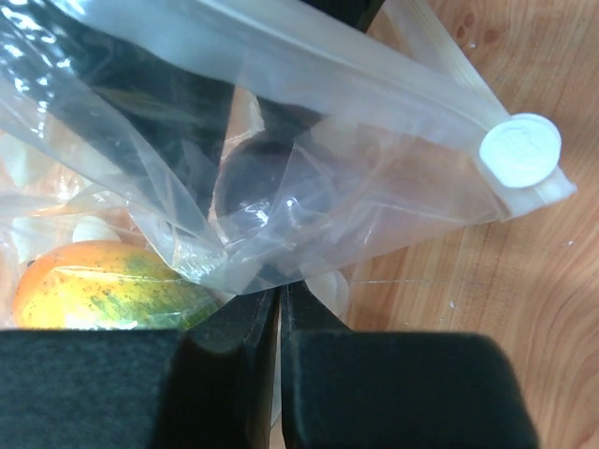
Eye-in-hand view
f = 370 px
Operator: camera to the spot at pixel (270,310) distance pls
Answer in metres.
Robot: 0.096
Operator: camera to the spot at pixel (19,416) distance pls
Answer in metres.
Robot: 0.029
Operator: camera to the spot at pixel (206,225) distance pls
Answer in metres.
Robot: 0.114
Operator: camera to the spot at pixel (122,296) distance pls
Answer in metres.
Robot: 0.124
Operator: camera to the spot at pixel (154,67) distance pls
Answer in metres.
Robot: 0.077
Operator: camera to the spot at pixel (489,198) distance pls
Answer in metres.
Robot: 0.143
